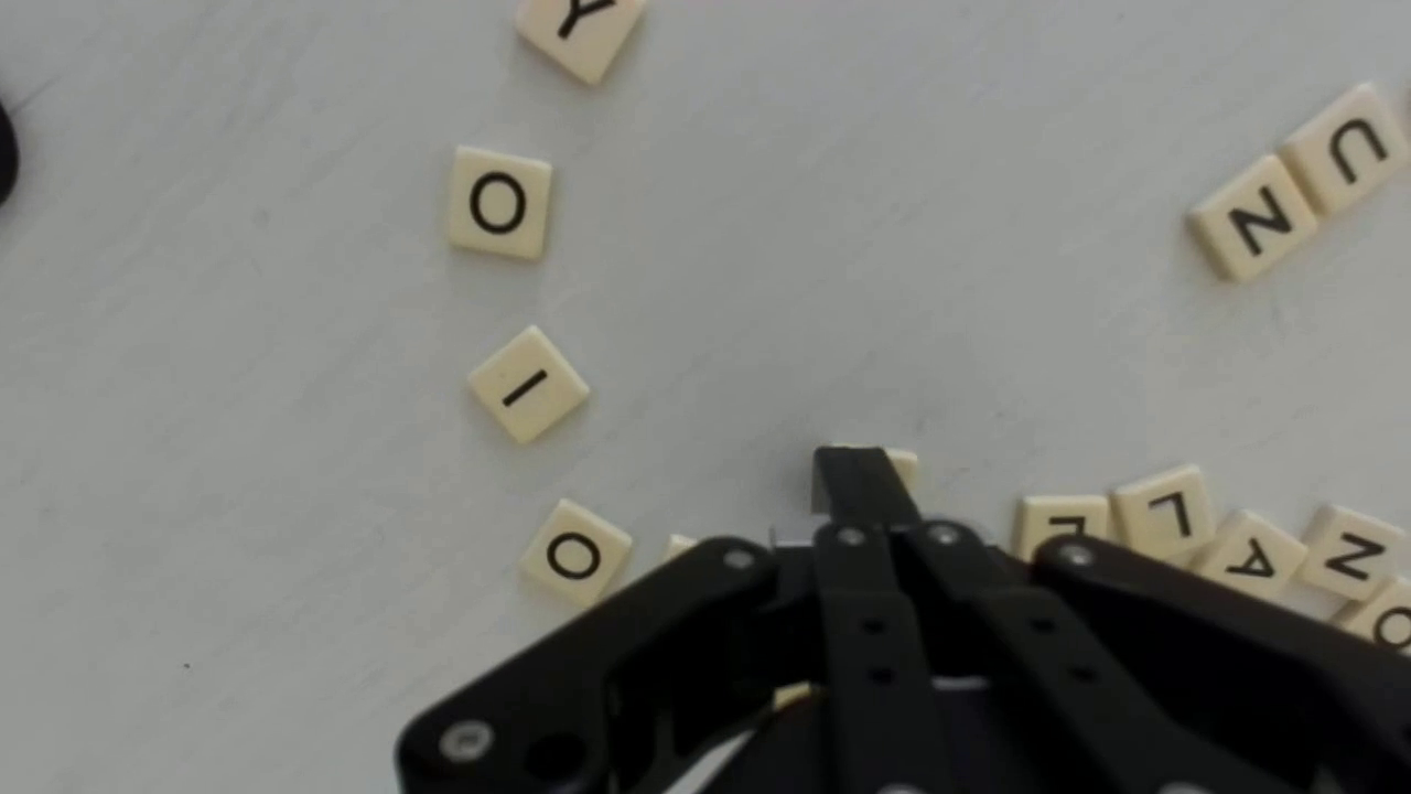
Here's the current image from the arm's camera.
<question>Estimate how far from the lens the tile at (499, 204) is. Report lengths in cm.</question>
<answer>approximately 16cm</answer>
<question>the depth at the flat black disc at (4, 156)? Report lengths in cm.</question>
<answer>approximately 15cm</answer>
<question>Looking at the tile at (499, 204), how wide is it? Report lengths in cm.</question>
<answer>approximately 2cm</answer>
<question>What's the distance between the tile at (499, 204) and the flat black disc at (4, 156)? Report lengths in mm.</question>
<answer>approximately 93mm</answer>
